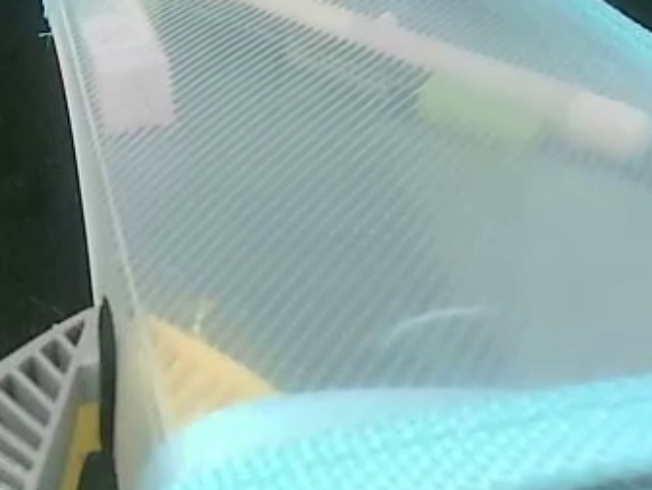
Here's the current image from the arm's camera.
The point at [318, 111] is how far from the camera in millimeters? Digits only.
Answer: 243
Camera distance of the point at [500, 107] in millimeters? Digits only.
Answer: 257
I want the one farther from the camera, the point at [476, 481] or the small white block located at [128, 72].
Answer: small white block located at [128, 72]
What's the distance from my viewpoint to the point at [592, 161] in millimeters? Digits only.
Answer: 250
Give an estimate of the distance between the small white block located at [128, 72] and the point at [318, 111]. Give it in millimeters. Digits only.
Answer: 54
Which of the point at [463, 82] and the point at [457, 448] is at the front, depth-wise?
Answer: point at [457, 448]
How far away from the viewer does the point at [196, 88] sit in millimeters? Digits only.
Answer: 240
